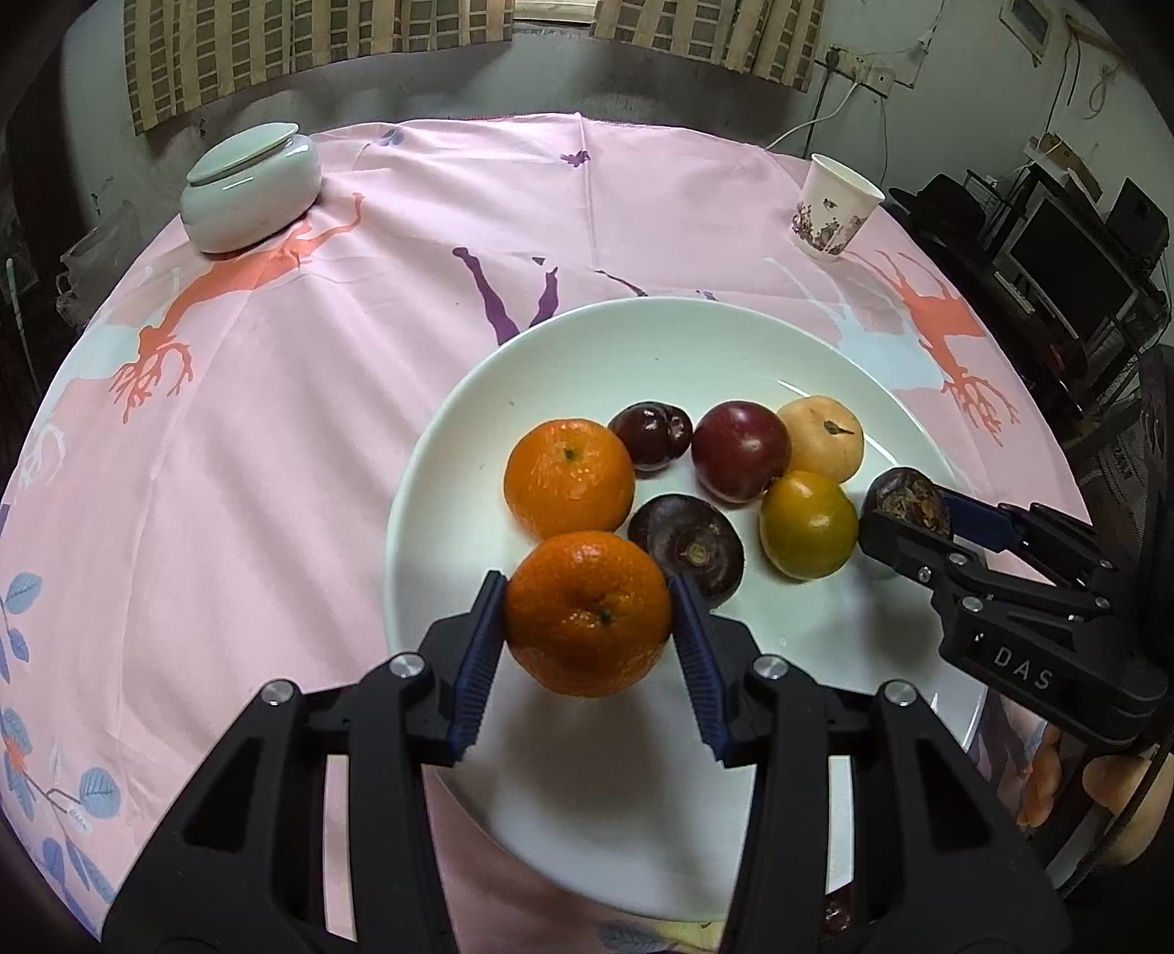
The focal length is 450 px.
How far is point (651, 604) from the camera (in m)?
0.105
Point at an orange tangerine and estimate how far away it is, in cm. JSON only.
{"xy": [588, 613], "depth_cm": 10.1}
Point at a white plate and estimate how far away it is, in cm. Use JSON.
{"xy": [441, 470], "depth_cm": 14.8}
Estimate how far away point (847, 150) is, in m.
0.809
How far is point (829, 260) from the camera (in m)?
0.327
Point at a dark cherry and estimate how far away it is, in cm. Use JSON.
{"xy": [651, 435], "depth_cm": 16.4}
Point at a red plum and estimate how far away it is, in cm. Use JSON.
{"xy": [742, 452], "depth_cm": 15.9}
